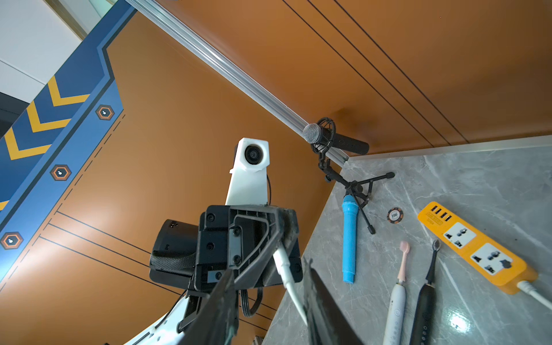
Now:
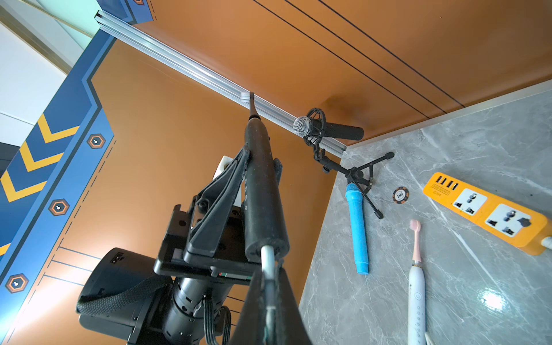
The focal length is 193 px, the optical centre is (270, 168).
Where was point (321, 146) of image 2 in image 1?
[327, 155]
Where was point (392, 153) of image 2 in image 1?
[392, 174]
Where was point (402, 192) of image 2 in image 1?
[397, 213]
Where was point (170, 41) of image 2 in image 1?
[191, 24]
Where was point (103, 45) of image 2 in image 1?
[122, 15]
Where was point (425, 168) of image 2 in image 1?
[422, 195]
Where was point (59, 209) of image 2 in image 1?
[60, 174]
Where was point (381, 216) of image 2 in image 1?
[373, 232]
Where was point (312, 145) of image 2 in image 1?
[318, 153]
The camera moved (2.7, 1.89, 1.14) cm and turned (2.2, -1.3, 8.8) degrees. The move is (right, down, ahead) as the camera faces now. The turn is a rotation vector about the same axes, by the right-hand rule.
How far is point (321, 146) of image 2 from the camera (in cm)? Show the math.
In image 1: (327, 155)
Lens distortion: small
With the camera's turn undone = (327, 155) rotated by (-2.2, 1.3, -8.8) degrees = (330, 153)
Parallax in x = 330 - 321 = 9 px, too small to triangulate
Depth ≈ 78.7 cm
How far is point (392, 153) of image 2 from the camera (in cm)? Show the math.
In image 1: (392, 174)
Lens distortion: small
With the camera's turn undone = (392, 174) rotated by (-2.2, 1.3, -8.8) degrees = (398, 162)
Parallax in y = 162 - 153 = 9 px, too small to triangulate
Depth ≈ 53.0 cm
